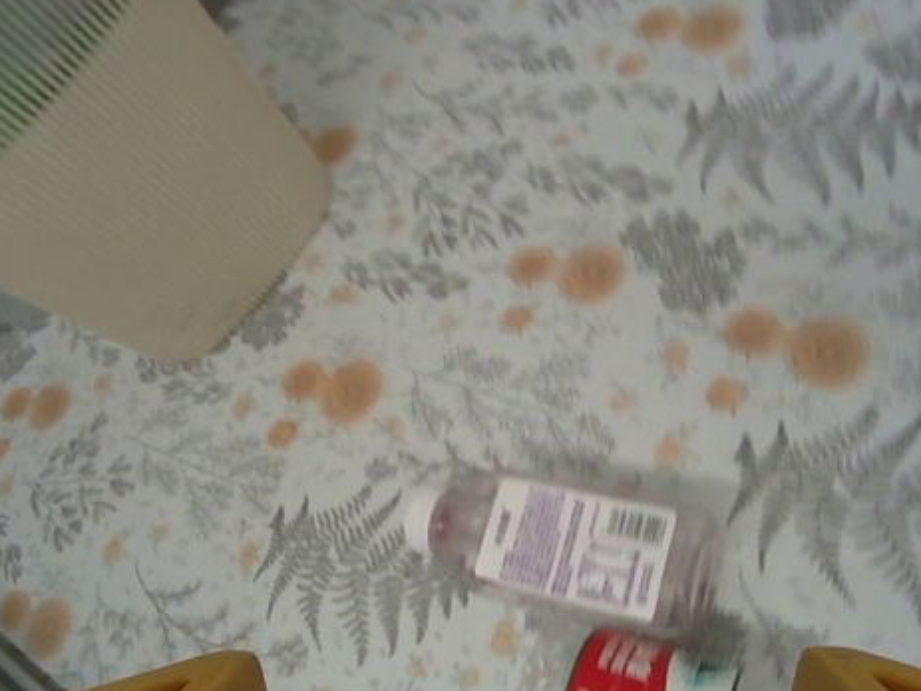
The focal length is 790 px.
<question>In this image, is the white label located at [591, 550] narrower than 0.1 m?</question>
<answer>yep</answer>
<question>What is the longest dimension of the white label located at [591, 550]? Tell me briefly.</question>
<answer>Around 0.089 m, longest side.</answer>
